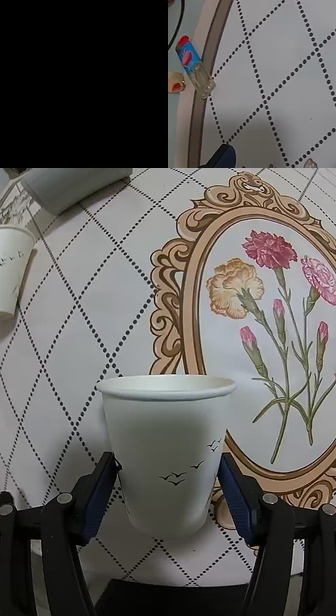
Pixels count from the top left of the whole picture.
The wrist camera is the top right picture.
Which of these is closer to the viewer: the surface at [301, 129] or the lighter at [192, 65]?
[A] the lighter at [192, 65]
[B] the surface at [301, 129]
[B] the surface at [301, 129]
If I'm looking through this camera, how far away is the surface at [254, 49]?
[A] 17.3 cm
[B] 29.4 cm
[A] 17.3 cm
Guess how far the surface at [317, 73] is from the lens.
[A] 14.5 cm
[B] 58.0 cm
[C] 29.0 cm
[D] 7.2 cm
[A] 14.5 cm
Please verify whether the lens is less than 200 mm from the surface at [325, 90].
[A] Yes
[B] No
[A] Yes
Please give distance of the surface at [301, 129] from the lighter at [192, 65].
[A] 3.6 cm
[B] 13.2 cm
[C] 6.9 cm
[B] 13.2 cm
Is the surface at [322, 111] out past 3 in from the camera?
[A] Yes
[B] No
[A] Yes
